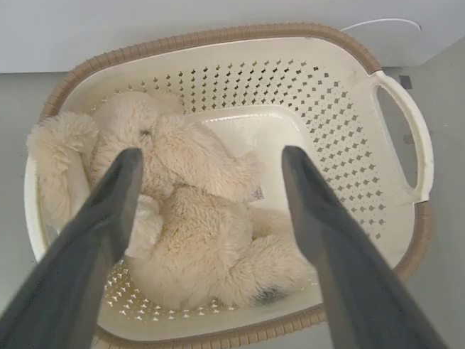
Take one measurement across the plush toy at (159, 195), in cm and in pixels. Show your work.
Real size ≈ 23.4 cm
Edge pixels: (55, 116), (288, 293)
Apparent size = √((288 − 55)² + (293 − 116)²) = 293 px
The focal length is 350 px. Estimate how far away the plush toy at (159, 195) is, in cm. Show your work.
Distance = focal length × real size / apparent size = 350 × 23.4 / 293 = 28.0 cm
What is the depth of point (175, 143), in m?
0.284
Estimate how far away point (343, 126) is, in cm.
36.9
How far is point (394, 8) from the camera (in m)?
0.314
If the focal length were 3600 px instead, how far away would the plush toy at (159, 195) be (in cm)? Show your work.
Distance = focal length × real size / apparent size = 3600 × 23.4 / 293 = 287.5 cm
